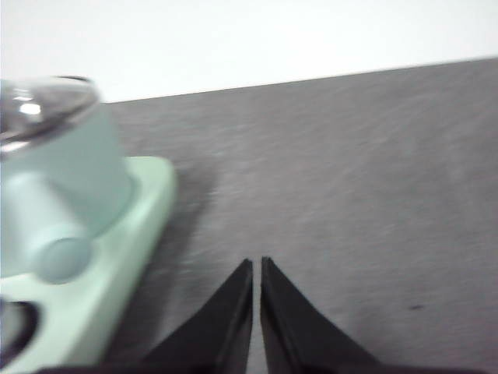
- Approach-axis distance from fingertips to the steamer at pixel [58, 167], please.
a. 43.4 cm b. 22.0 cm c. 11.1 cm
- c. 11.1 cm
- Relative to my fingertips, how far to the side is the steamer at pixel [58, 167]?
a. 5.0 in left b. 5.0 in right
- a. 5.0 in left
